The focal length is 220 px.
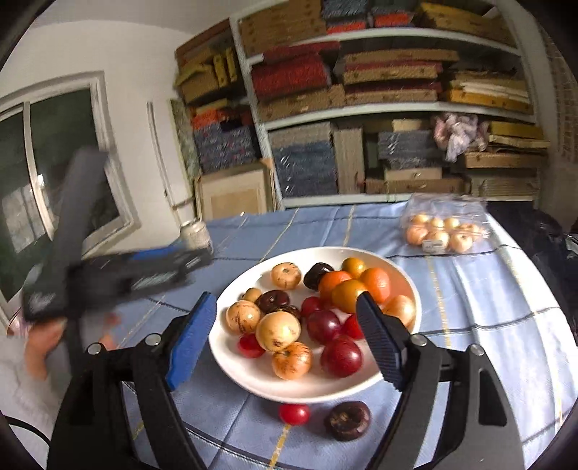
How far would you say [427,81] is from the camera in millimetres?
820

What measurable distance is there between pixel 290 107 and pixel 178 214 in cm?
108.4

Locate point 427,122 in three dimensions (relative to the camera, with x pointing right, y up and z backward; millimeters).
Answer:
(858, 702, -1006)

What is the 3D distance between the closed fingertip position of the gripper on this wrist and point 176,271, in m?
0.075

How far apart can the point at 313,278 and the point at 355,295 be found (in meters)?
0.080

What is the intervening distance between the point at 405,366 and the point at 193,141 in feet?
6.139

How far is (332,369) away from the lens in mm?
174

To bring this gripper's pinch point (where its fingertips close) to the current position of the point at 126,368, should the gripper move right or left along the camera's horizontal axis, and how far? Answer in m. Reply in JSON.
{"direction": "left", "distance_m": 0.062}

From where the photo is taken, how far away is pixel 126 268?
0.105m

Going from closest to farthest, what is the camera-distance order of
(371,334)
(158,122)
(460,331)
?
(371,334)
(460,331)
(158,122)

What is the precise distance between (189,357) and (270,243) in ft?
1.394

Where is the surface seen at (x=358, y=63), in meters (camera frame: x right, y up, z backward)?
(0.418, 0.994, -0.920)

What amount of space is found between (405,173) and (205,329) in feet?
4.210

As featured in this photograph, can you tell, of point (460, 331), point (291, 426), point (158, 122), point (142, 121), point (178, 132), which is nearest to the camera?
point (291, 426)

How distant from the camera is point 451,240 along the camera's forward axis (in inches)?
12.10

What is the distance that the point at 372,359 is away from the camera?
19.0 cm

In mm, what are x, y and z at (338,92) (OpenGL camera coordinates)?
(291, 798, -1008)

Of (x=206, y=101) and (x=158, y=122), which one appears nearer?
(x=158, y=122)

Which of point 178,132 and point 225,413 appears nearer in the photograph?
point 225,413

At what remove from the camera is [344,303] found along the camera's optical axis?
8.86 inches

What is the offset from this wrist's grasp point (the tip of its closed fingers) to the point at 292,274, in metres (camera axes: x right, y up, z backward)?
(0.009, -0.016, -0.190)

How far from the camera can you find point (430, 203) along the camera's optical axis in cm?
35.8

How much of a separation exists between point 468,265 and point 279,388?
1.092ft

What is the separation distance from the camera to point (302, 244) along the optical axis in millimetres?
467

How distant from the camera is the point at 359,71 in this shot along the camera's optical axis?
2.937 ft

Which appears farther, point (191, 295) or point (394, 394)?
point (191, 295)

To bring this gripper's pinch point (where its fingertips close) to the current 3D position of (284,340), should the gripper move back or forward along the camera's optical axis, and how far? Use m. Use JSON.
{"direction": "forward", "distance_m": 0.064}
